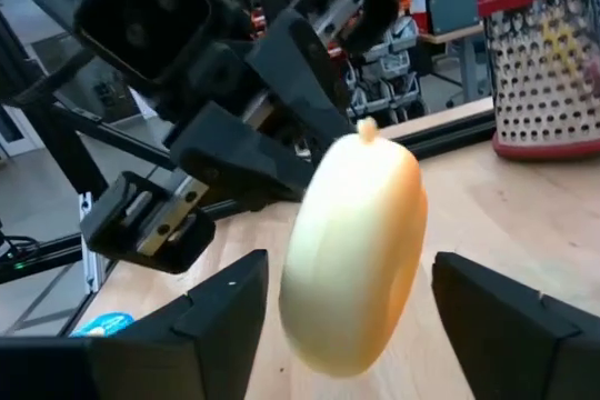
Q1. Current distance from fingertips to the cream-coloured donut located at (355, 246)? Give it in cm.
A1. 2.2

